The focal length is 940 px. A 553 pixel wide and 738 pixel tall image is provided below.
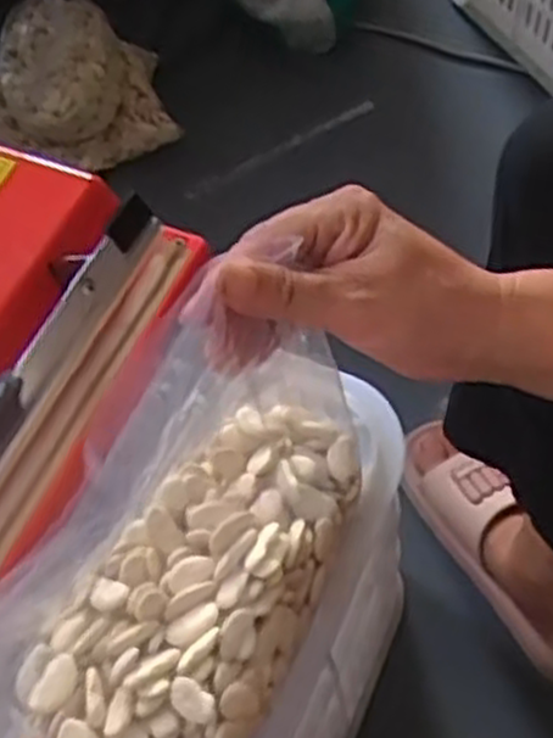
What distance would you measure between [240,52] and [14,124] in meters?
0.282

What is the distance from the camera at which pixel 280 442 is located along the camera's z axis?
45.5 centimetres

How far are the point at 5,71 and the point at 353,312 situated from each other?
79.1 cm

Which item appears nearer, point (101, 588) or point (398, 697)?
point (101, 588)

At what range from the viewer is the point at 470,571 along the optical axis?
786 mm

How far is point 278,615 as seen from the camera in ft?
1.395

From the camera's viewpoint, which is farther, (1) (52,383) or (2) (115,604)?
(1) (52,383)

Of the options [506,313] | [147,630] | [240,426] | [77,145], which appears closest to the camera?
[506,313]

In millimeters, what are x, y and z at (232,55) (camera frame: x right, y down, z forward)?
(-55, -385, 1133)

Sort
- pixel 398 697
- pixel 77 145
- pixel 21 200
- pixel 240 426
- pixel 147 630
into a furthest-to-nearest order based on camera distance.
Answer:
pixel 77 145
pixel 398 697
pixel 21 200
pixel 240 426
pixel 147 630

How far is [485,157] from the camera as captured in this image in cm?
114.0

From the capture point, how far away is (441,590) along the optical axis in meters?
0.792

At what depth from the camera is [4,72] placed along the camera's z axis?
1015 mm

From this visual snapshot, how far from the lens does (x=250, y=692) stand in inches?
15.98

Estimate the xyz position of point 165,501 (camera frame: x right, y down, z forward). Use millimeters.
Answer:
(-48, 58, 431)

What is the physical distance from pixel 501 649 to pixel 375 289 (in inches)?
20.48

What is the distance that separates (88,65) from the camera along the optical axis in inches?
39.40

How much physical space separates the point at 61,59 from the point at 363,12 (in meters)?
0.377

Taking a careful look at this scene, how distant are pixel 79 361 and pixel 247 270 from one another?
0.174 m

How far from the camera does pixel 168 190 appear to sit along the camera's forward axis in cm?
101.2

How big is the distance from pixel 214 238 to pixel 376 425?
1.788 ft

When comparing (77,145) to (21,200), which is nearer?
(21,200)

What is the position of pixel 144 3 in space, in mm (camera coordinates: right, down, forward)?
(-155, -429, 1088)
